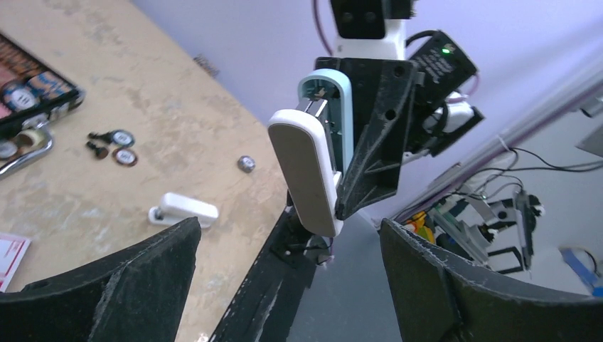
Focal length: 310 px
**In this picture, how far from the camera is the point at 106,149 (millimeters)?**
About 482 mm

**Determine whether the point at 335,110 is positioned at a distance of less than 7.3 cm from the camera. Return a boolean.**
False

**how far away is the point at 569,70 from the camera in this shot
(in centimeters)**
About 69.2 cm

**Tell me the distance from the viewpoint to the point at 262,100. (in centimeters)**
About 90.1 cm

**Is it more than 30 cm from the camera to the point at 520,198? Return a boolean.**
True

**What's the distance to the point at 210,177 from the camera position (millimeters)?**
About 622 mm

